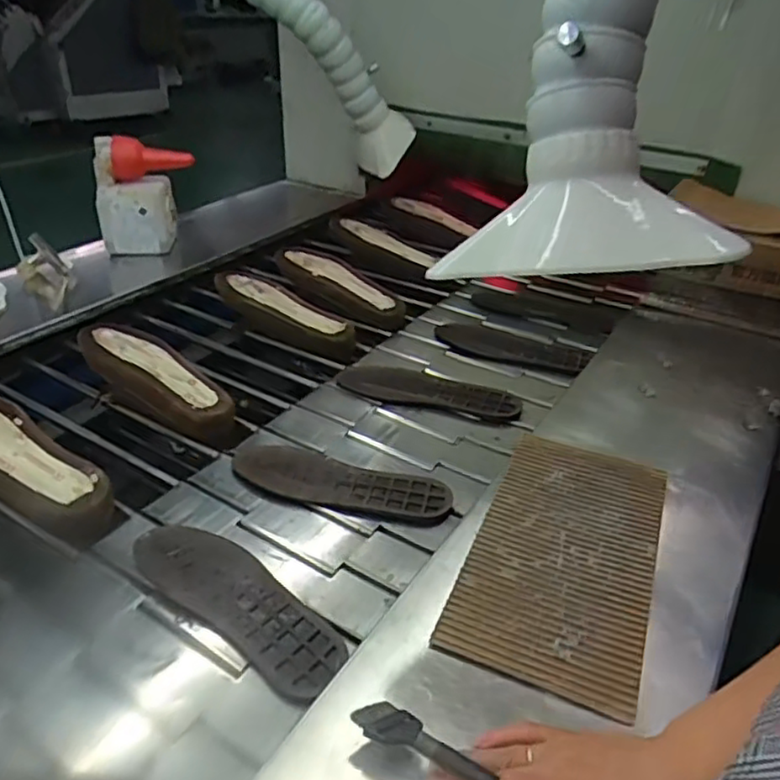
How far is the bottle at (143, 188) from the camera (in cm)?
119.3
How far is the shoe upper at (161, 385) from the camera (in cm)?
86.6
